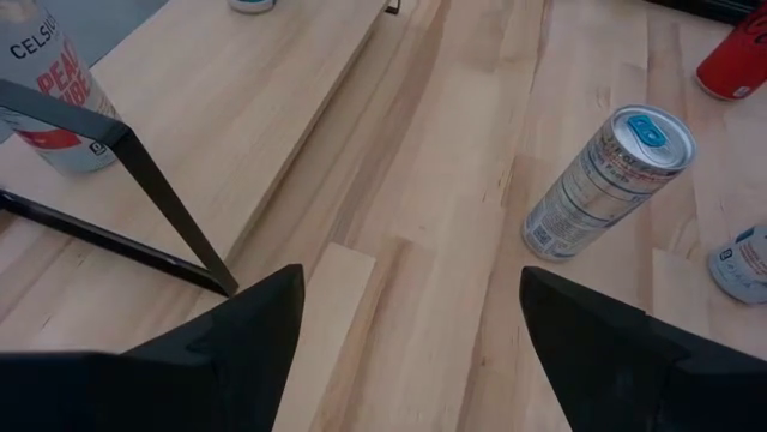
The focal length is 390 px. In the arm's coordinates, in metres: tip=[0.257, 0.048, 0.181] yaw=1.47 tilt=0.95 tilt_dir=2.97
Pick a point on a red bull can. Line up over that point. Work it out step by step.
Red bull can: at (640, 150)
Going straight down, the gripper lands at: (374, 404)
Offset right in the image ≈ 0.148 m
Offset up in the image ≈ 0.118 m
Image right, in the arm's axes = (cos(yaw), sin(yaw)) = (cos(1.47), sin(1.47)) = (0.101, 0.995)
Image up, in the arm's axes = (-sin(yaw), cos(yaw)) = (-0.995, 0.101)
Move = offset right × image right + offset up × image up = 0.148 × (0.101, 0.995) + 0.118 × (-0.995, 0.101) = (-0.102, 0.159) m
New position = tip + move = (0.257, 0.048) + (-0.102, 0.159) = (0.155, 0.207) m
Length of the move = √((-0.102)² + 0.159²) = 0.189 m
Lined up already (within 0.02 m)? 0.189 ≥ 0.02, so no
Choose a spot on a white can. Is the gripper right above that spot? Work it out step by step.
White can: at (738, 258)
Going straight down, the gripper lands at: (374, 404)
Offset right in the image ≈ 0.301 m
Offset up in the image ≈ 0.110 m
Image right, in the arm's axes = (cos(yaw), sin(yaw)) = (cos(1.47), sin(1.47)) = (0.101, 0.995)
Image up, in the arm's axes = (-sin(yaw), cos(yaw)) = (-0.995, 0.101)
Move = offset right × image right + offset up × image up = 0.301 × (0.101, 0.995) + 0.110 × (-0.995, 0.101) = (-0.079, 0.311) m
New position = tip + move = (0.257, 0.048) + (-0.079, 0.311) = (0.178, 0.359) m
Length of the move = √((-0.079)² + 0.311²) = 0.321 m
Lined up (within 0.02 m)? 0.321 ≥ 0.02, so no
